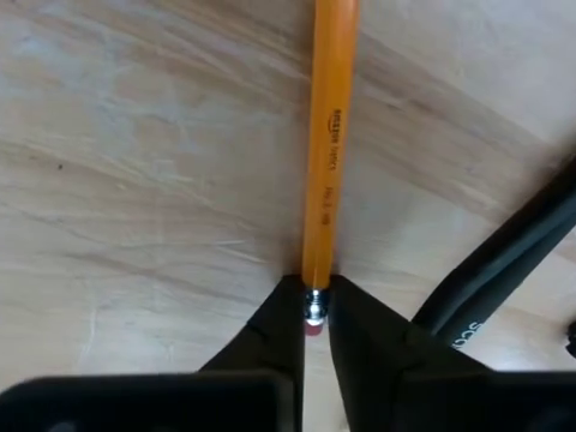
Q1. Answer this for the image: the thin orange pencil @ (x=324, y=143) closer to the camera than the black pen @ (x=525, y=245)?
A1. yes

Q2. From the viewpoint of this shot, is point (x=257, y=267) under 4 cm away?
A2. no

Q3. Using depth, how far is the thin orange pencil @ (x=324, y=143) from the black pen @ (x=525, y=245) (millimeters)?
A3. 59

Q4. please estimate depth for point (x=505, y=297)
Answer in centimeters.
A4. 10.8

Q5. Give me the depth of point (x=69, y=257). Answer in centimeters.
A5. 8.0

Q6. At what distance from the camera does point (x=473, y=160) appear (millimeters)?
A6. 82

